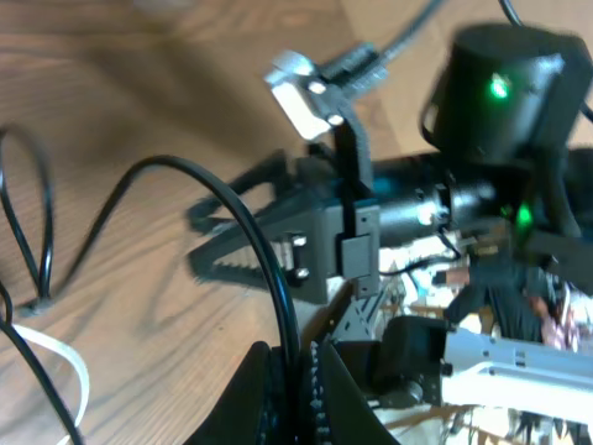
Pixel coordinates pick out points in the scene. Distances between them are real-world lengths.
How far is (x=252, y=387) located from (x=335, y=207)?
5.62 inches

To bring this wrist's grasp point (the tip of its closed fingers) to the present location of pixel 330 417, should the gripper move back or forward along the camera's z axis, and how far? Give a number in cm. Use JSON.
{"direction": "back", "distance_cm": 3.4}

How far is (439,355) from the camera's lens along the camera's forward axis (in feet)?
1.299

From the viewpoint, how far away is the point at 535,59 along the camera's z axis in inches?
7.48

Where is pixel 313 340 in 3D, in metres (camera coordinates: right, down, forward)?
(0.021, 0.150, 0.511)

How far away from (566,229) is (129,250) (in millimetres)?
318

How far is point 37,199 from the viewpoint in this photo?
29.5 centimetres

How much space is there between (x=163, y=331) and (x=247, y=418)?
0.321 meters

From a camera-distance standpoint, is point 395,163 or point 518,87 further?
point 395,163

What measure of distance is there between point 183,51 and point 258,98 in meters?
0.122

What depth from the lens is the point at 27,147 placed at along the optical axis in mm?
296

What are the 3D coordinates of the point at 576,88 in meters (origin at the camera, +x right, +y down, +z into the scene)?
(0.137, -0.065, 0.195)

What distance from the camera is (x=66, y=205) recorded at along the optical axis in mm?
310

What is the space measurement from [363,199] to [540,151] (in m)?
0.102

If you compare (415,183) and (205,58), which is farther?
(205,58)

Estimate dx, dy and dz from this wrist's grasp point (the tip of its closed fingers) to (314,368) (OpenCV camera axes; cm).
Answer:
(0.5, -0.4, -1.5)

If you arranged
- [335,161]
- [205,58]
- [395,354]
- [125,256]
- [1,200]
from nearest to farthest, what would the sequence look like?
1. [335,161]
2. [1,200]
3. [125,256]
4. [395,354]
5. [205,58]

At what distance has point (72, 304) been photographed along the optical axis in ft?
0.979

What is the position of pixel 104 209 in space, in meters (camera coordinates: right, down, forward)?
(-0.155, -0.010, 0.322)

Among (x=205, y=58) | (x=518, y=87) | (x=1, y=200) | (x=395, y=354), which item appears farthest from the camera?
(x=205, y=58)

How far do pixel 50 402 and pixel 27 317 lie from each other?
61 mm

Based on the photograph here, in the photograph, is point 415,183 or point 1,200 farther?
point 1,200

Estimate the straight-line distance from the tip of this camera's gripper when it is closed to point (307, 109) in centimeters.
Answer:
14.2

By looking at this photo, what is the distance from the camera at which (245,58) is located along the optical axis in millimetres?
531

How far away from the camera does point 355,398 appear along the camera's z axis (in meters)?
0.066

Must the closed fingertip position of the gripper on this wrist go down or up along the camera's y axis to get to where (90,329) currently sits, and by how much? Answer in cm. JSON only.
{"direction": "down", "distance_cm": 4.8}

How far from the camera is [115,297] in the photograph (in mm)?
326
